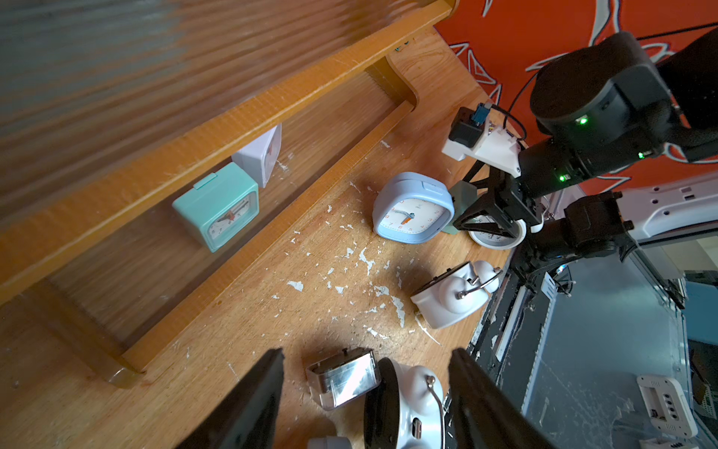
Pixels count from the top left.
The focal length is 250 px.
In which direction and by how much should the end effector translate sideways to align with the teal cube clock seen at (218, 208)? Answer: Left by 4.6 inches.
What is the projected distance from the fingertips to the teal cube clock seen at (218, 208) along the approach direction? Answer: 4.9 inches.
